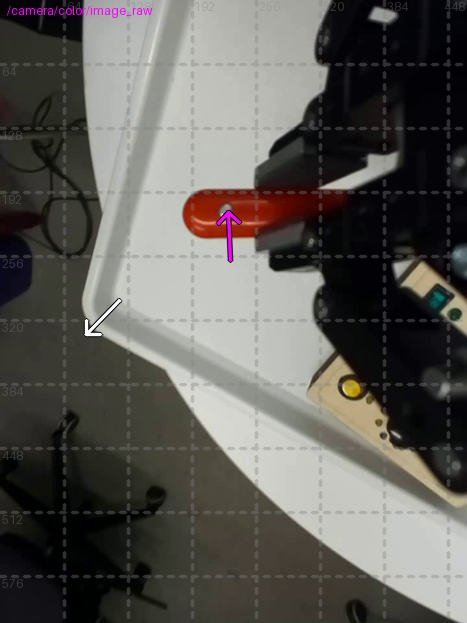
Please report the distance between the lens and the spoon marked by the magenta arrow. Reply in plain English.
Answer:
The spoon marked by the magenta arrow lies at roughly 161 mm from the camera.
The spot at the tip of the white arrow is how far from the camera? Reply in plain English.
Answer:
The photo places the spot at the tip of the white arrow at a depth of 1699 mm.
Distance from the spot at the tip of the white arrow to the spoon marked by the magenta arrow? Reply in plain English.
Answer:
Taking depth into account, the spoon marked by the magenta arrow and the spot at the tip of the white arrow are 1629 mm apart.
